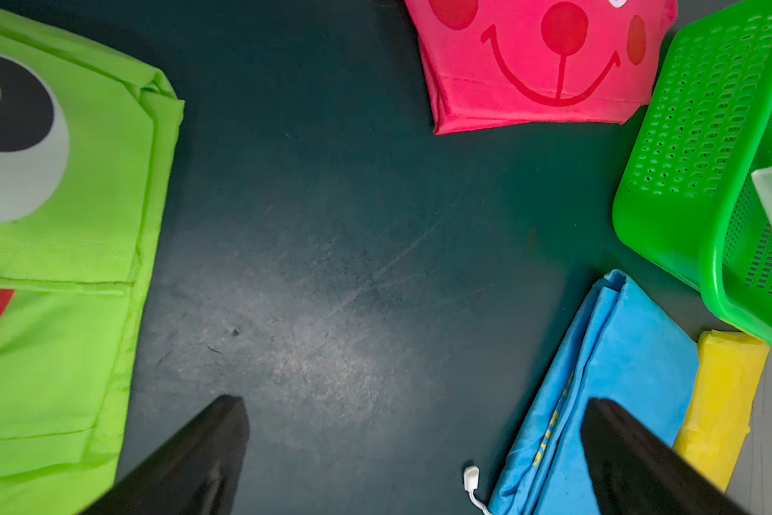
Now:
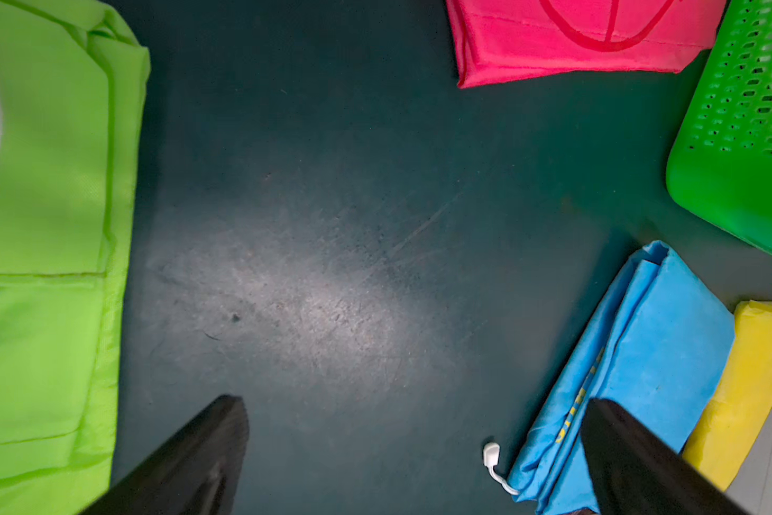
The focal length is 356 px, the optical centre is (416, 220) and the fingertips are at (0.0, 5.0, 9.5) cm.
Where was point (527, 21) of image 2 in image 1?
[490, 82]
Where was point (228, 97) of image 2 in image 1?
[242, 140]
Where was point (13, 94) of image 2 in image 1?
[79, 135]
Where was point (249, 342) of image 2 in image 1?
[246, 356]
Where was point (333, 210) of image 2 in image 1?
[326, 236]
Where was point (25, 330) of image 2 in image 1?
[61, 331]
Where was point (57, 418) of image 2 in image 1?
[76, 415]
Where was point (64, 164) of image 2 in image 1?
[111, 191]
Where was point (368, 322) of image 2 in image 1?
[355, 340]
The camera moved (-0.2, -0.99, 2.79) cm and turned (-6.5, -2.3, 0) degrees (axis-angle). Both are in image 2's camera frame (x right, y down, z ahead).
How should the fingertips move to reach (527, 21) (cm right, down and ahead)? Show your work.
Same point in image 1: (490, 82)
Lens distortion: small
Corrected for the turn = (490, 82) rotated by (6.5, 2.3, 0) degrees = (509, 32)
Disparity in x = 509 - 527 = -18 px
Pixels from centre = 509 - 416 = 93 px
Depth = (focal length * move right - pixels from centre * move ahead) / disparity = (356 * (-0.2) - 93 * 2.79) / (-18) = (-71.2 - 259.47) / (-18) = -330.67 / (-18) = 18.4 cm
Right of the camera ~ 5.7 cm
Down from the camera ~ -9.7 cm
From the fingertips = (right, down, depth) - fingertips = (5.7, -9.7, 18.4) - (0.0, 5.0, 9.5) = (5.7, -14.7, 8.9) cm
Would the fingertips close on that exact spot? no
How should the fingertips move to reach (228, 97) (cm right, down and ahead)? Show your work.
Same point in image 1: (242, 140)
Lens distortion: small
Corrected for the turn = (242, 140) rotated by (6.5, 2.3, 0) degrees = (254, 98)
Disparity in x = 254 - 228 = 26 px
Pixels from centre = 254 - 416 = -162 px
Depth = (focal length * move right - pixels from centre * move ahead) / disparity = (356 * (-0.2) - (-162) * 2.79) / 26 = (-71.2 - (-451.98)) / 26 = 380.78 / 26 = 14.6 cm
Right of the camera ~ -7.7 cm
Down from the camera ~ -4.7 cm
From the fingertips = (right, down, depth) - fingertips = (-7.7, -4.7, 14.6) - (0.0, 5.0, 9.5) = (-7.7, -9.7, 5.1) cm
Would the fingertips close on that exact spot? no
